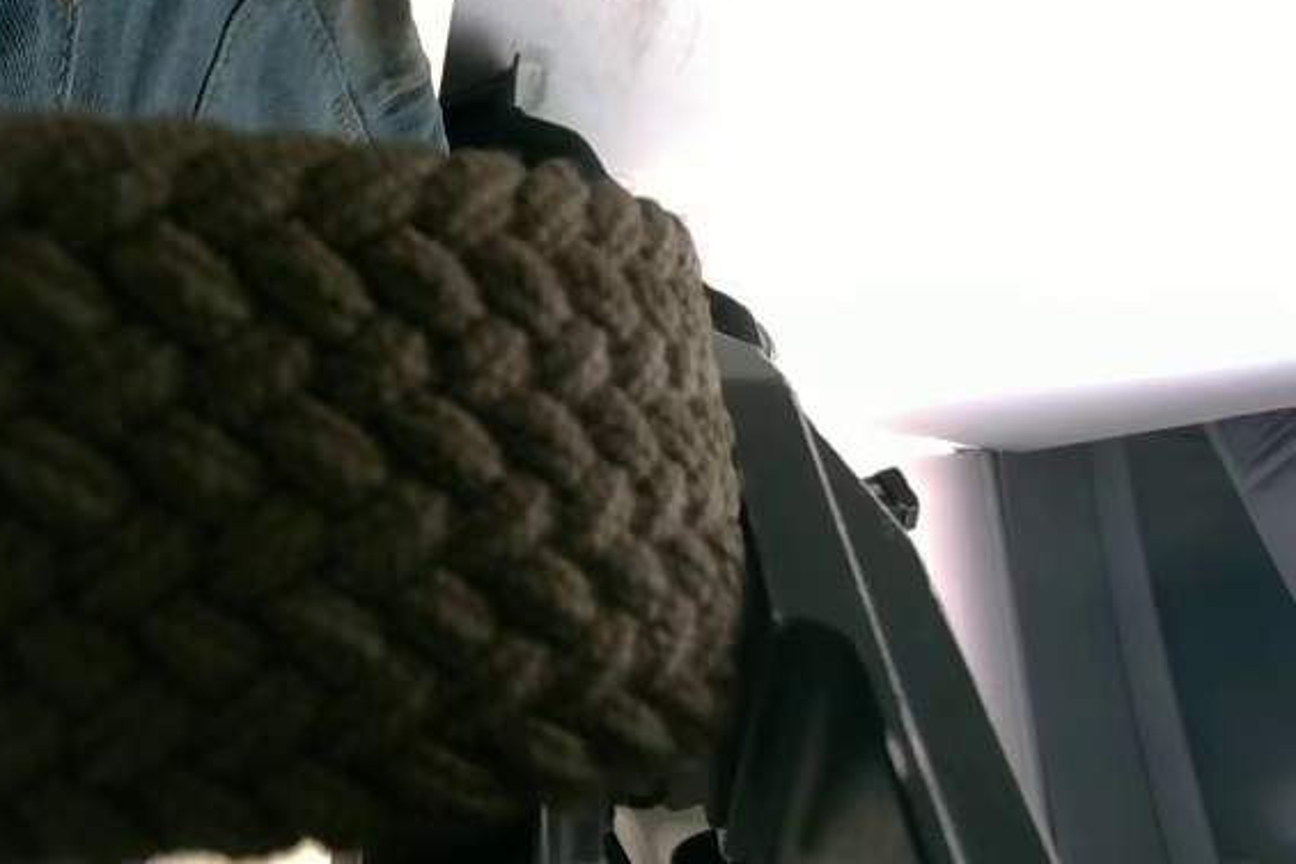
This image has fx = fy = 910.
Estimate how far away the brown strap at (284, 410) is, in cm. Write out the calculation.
True span ≈ 4.5 cm
Opposite edges: (284, 136), (284, 844)
Apparent span = 844 - 136 = 708 px
Depth = focal length * true span / apparent span = 910 * 4.5 / 708 = 5.8 cm
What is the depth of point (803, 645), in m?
0.061
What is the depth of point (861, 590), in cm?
6.3
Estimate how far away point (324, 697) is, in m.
0.055
